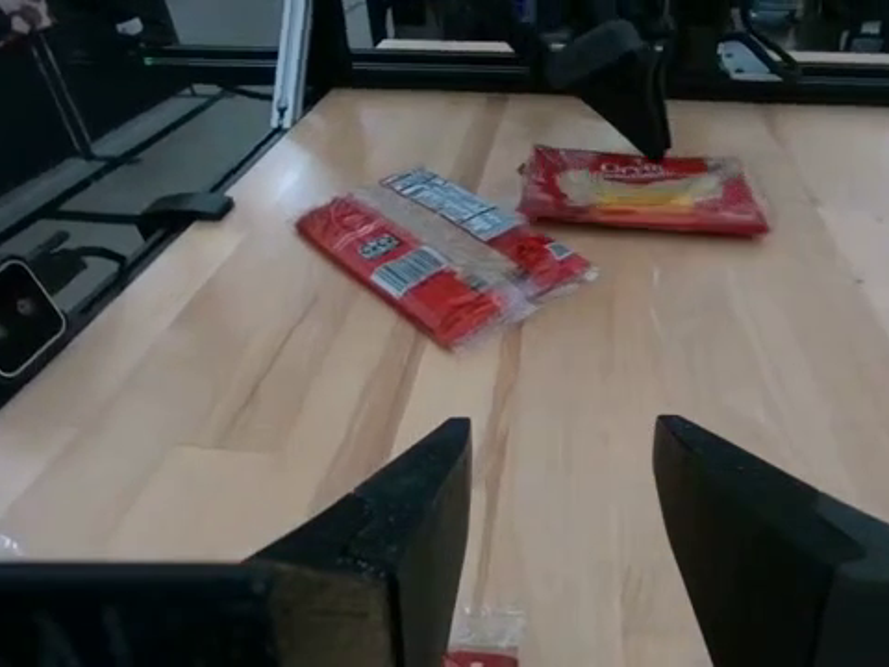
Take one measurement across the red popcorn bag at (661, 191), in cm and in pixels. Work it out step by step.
Physical span ≈ 15.4 cm
Opposite edges: (522, 183), (759, 198)
Span in pixels = √((759 − 522)² + (198 − 183)²) = 237 px
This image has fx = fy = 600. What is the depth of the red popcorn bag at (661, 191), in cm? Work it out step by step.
Depth = focal length × physical span ÷ span in pixels = 600 × 15.4 ÷ 237 = 39.0 cm
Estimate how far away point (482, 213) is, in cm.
37.0
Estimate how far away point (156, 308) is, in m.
0.319
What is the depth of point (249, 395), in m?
0.269
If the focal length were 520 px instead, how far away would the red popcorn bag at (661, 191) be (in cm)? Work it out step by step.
Depth = focal length × physical span ÷ span in pixels = 520 × 15.4 ÷ 237 = 33.8 cm
